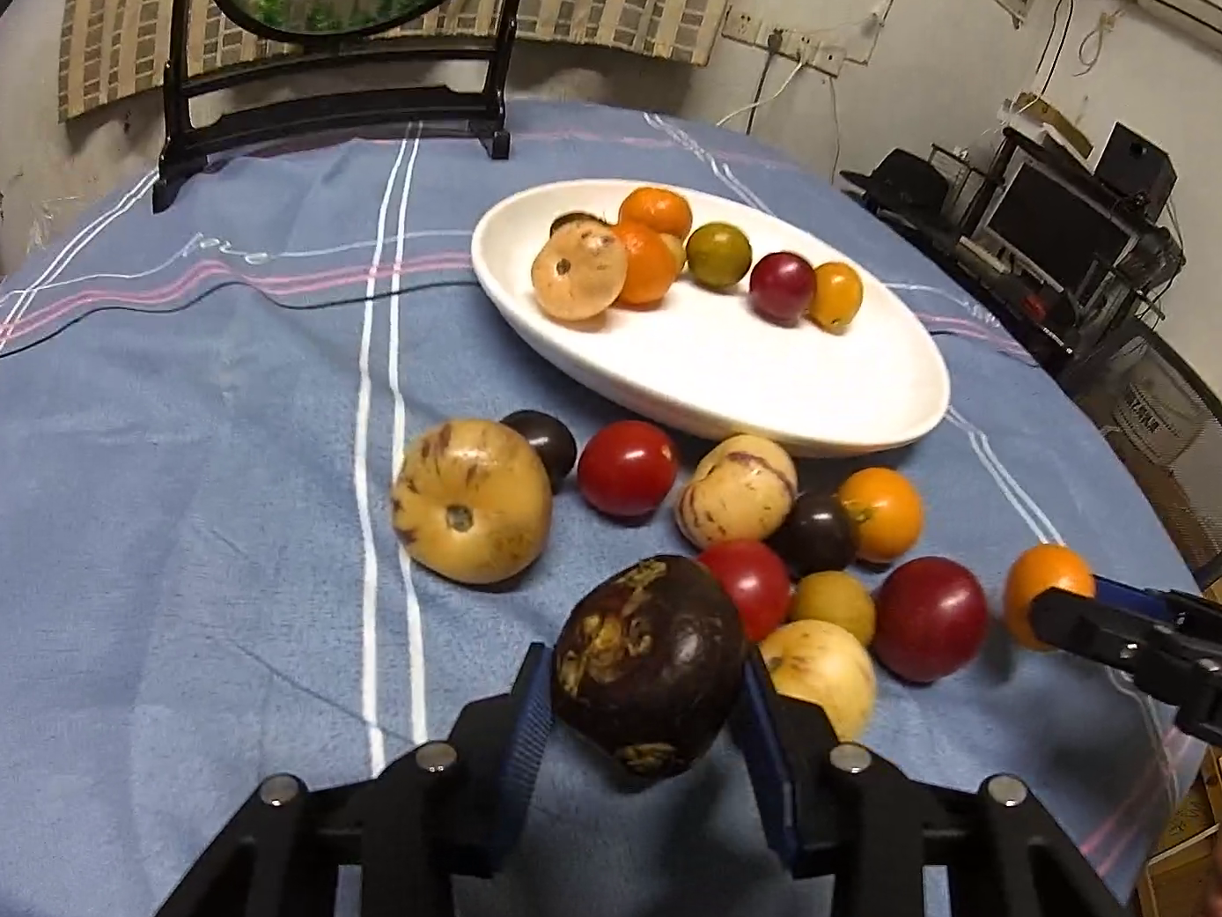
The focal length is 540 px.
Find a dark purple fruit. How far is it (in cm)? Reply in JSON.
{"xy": [649, 662], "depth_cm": 10.1}
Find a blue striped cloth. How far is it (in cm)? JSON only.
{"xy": [201, 485], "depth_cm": 14.3}
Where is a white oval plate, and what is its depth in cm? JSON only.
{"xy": [728, 380], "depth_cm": 23.9}
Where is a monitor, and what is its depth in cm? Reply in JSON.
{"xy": [1054, 211], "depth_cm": 97.3}
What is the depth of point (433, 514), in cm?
13.6
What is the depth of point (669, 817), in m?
0.122
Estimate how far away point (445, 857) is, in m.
0.061
